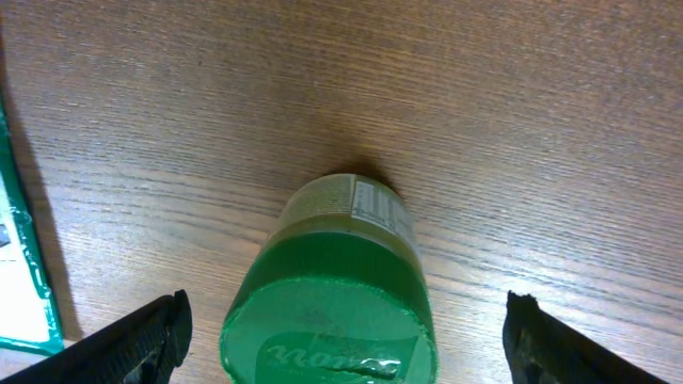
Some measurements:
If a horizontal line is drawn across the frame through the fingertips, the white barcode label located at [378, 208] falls above it.
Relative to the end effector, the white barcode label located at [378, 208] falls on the right.
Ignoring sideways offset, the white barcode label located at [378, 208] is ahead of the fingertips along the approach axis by 4 centimeters.
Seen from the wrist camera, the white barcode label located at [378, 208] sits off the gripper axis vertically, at 1 centimeter up.
